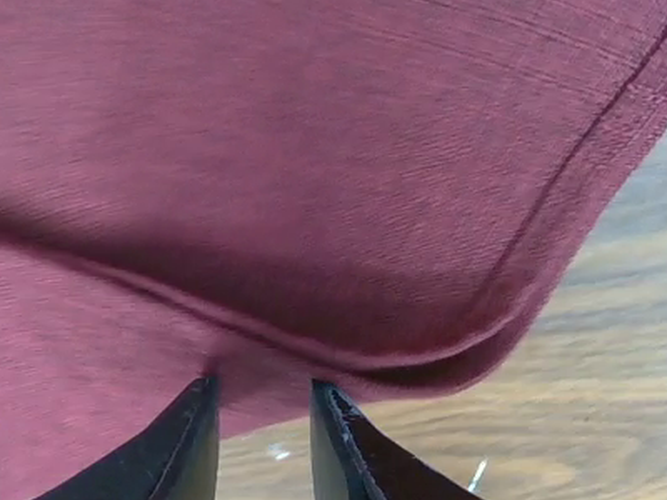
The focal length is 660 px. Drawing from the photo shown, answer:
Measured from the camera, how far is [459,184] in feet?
0.44

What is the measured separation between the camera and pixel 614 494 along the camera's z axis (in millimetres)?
209

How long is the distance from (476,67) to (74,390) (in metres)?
0.11

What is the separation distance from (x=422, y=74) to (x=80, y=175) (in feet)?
0.22

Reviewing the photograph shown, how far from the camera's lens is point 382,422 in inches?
7.01

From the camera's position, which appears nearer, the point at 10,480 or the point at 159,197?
the point at 159,197

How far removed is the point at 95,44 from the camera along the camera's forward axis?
0.11 m

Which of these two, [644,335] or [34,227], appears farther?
[644,335]

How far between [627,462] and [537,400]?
45 mm

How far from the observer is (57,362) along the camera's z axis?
14.6 cm

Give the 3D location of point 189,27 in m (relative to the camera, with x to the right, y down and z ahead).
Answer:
(-0.024, -0.037, 0.111)

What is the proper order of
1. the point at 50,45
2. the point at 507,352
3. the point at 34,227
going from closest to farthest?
1. the point at 50,45
2. the point at 34,227
3. the point at 507,352

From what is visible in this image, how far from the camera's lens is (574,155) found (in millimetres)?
132

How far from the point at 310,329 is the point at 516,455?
8.7 centimetres

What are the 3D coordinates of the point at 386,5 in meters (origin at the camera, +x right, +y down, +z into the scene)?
(0.008, -0.039, 0.112)

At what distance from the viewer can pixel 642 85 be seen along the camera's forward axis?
124 millimetres

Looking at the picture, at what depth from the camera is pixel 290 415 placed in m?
0.17

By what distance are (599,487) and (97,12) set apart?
0.631 ft

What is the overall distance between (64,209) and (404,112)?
6.9 centimetres

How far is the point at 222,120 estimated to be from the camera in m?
0.12

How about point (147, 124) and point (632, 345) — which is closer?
point (147, 124)

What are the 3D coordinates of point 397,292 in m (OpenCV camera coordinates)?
(0.014, 0.009, 0.145)

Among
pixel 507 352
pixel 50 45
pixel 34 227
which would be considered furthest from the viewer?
pixel 507 352
